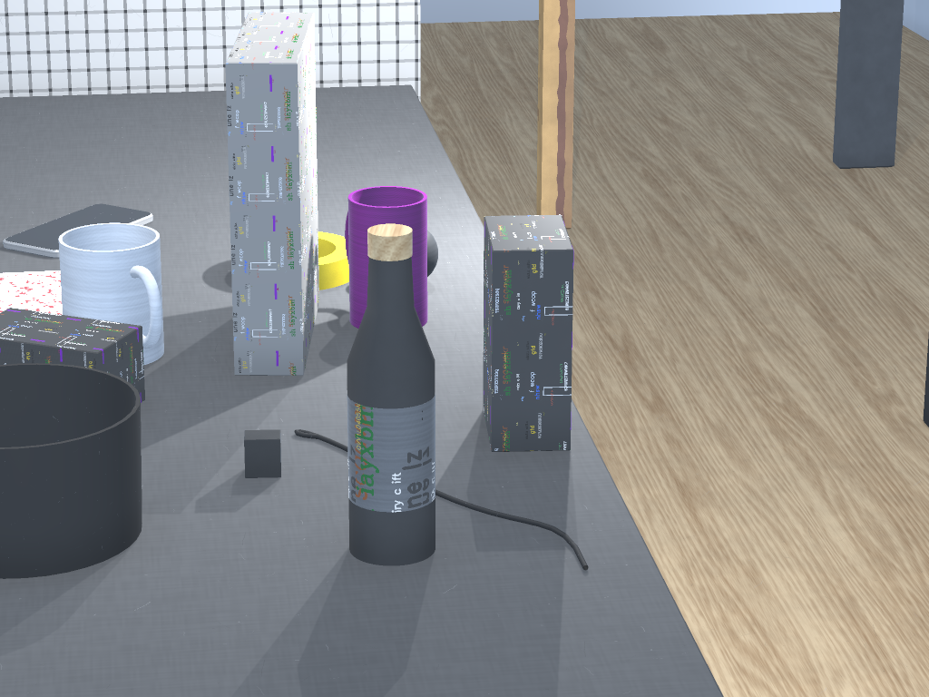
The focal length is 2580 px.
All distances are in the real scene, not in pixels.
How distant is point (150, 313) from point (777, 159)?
3430 millimetres

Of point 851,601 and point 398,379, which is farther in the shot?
point 851,601

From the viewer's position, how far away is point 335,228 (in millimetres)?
2531

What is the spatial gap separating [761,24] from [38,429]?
16.279 ft

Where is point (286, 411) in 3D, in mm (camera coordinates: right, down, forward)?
(-142, 50, 2050)

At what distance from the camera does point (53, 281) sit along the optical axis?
2361mm

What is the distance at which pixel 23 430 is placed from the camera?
188.0 centimetres

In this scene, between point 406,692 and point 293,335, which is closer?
point 406,692

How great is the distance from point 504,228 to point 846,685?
1.30 meters

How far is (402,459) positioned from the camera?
1.74 metres

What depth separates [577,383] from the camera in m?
4.09

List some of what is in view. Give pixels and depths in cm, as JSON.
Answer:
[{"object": "bottle", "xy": [391, 414], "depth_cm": 173.0}, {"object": "phone", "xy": [51, 230], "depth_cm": 249.1}]

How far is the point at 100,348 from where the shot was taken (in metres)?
1.99

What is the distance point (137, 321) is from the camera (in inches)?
83.91

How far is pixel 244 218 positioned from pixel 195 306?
0.23 m

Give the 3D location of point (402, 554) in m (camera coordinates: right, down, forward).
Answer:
(-0.043, 0.141, 1.765)

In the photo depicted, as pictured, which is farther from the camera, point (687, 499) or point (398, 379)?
point (687, 499)

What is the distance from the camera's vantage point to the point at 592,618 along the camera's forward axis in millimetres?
1688
